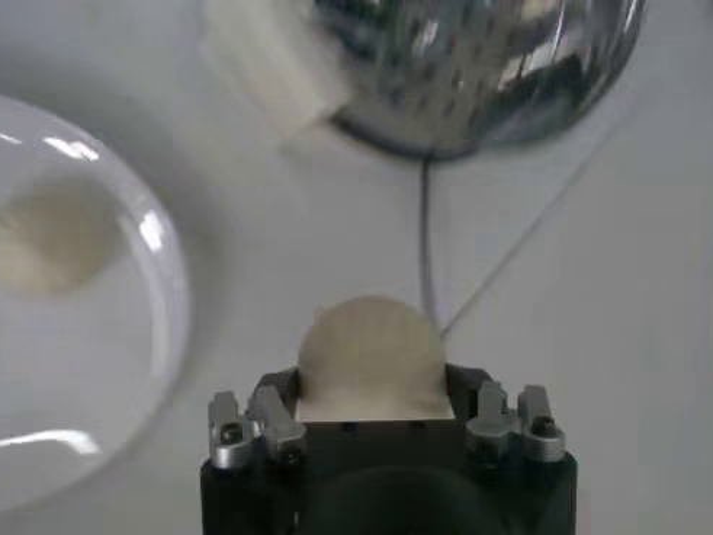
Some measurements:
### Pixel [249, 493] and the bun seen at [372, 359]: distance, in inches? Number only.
4.0

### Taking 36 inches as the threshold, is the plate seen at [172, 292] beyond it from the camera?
No

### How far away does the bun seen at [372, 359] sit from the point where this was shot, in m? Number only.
0.222

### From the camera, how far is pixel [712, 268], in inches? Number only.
31.4

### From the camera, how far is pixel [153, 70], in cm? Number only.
41.0

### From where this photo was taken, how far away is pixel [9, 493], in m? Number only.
0.381

